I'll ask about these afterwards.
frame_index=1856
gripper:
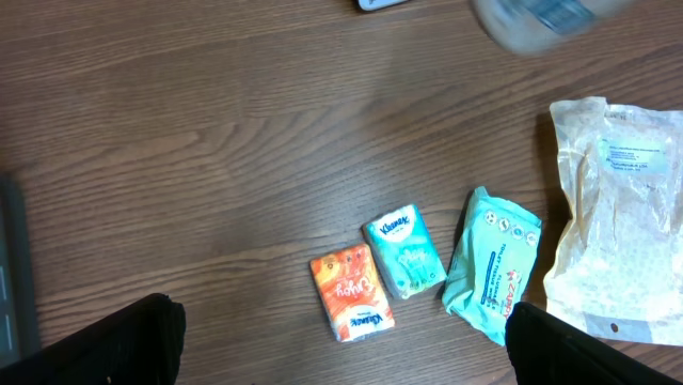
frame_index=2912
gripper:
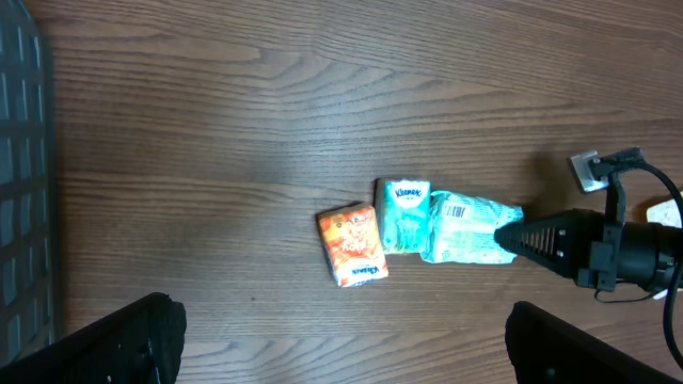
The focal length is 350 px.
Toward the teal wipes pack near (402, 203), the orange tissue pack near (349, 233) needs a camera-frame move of 5.1 centimetres to the right, 2.7 centimetres up and 1.0 centimetres forward.
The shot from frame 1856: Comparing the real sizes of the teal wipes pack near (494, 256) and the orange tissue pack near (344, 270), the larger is the teal wipes pack.
